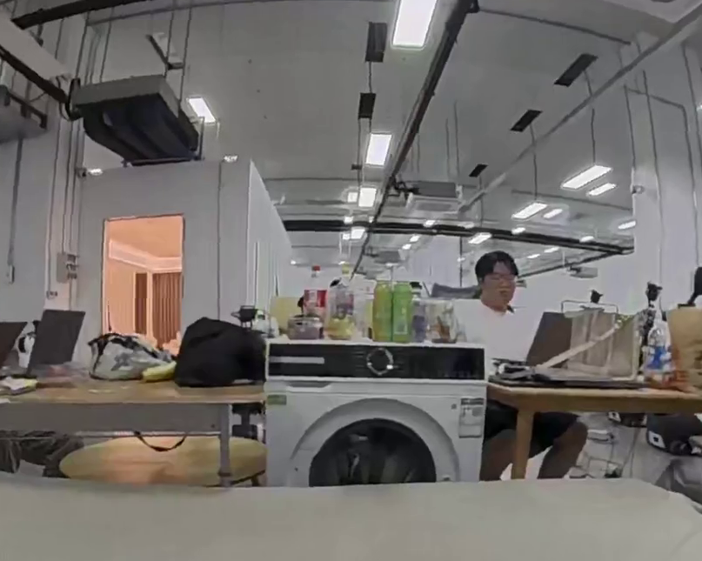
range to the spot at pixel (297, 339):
1.27 meters
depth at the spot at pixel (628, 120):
6.38 meters
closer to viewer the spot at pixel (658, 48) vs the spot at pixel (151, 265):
the spot at pixel (658, 48)
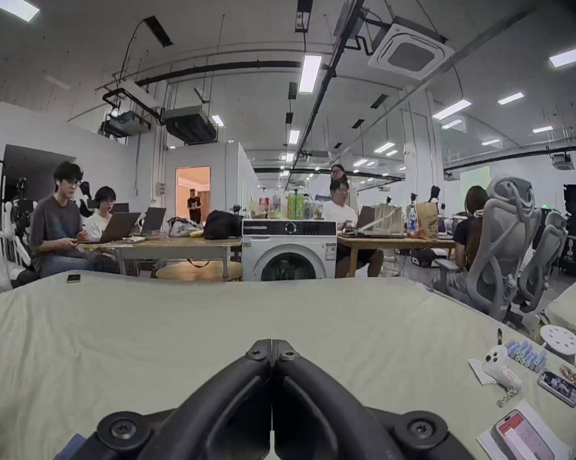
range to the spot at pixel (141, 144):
4.96 meters
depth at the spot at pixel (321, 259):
1.32 meters
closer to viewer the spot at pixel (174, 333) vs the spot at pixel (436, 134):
the spot at pixel (174, 333)
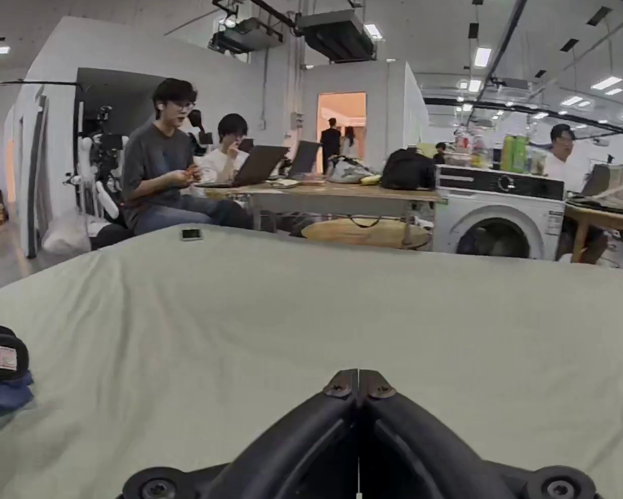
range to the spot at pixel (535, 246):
0.99 meters
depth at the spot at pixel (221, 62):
4.84 meters
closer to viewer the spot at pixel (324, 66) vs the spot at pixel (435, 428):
the spot at pixel (435, 428)
